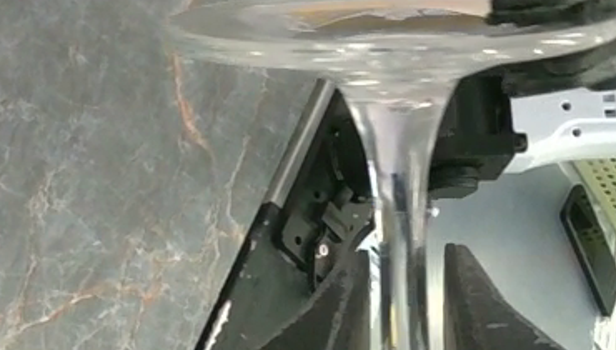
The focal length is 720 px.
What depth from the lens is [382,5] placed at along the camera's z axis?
0.372ft

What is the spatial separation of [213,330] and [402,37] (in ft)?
1.22

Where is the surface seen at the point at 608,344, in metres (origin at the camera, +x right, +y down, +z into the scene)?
(0.384, 0.217, 0.876)

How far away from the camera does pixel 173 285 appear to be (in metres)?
0.44

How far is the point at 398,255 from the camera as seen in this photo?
0.12m

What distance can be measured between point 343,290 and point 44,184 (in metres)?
0.31

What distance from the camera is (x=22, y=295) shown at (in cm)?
37.4

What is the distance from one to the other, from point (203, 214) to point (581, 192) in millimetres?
565

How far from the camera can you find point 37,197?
0.39 meters

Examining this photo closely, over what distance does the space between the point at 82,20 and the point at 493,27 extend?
14.15 inches

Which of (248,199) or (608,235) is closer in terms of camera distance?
(248,199)

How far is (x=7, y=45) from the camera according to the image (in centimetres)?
39.2

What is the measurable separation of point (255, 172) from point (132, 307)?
127 mm

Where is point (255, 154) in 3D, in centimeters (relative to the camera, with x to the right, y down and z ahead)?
(-3.4, -1.4, 50.1)

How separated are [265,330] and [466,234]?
0.874 ft

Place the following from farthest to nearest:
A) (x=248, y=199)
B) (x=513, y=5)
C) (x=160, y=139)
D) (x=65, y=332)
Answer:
1. (x=248, y=199)
2. (x=160, y=139)
3. (x=65, y=332)
4. (x=513, y=5)

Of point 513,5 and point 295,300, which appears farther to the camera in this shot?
point 295,300

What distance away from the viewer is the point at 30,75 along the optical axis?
0.40 metres

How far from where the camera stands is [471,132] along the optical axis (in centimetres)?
44.2

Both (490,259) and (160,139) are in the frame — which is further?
(490,259)

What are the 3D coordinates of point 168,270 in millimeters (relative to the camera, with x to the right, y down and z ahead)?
(-78, 55, 435)

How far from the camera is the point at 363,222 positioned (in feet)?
1.83

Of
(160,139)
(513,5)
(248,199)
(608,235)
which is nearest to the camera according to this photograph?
(513,5)
